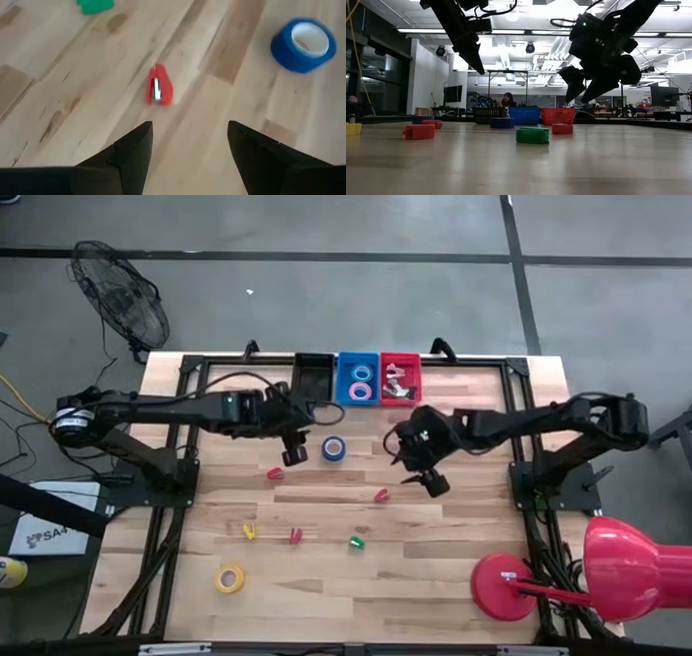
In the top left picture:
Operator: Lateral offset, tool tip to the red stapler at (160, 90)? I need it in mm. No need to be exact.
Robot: 26 millimetres left.
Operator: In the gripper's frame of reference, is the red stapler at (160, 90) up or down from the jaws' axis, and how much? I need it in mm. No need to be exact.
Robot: 3 millimetres up.
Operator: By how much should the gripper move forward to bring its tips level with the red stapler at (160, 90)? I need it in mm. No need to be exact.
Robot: Approximately 65 millimetres.
